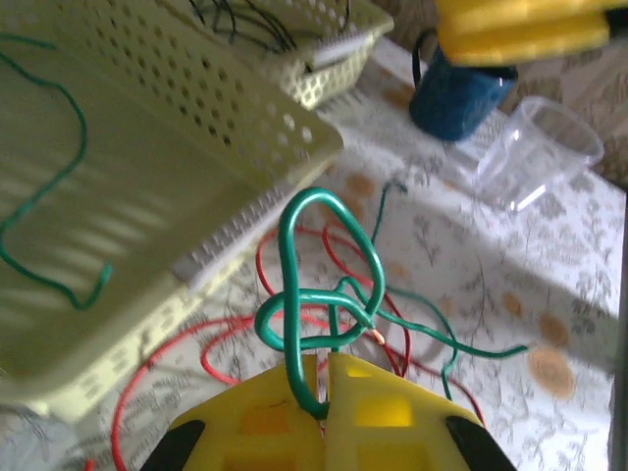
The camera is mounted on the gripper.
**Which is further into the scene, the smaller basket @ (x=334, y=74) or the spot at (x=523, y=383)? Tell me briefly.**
The smaller basket @ (x=334, y=74), by depth.

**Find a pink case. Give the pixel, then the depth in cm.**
I can't spot any pink case.

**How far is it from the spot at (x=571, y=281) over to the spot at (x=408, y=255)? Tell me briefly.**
About 17.4 centimeters apart.

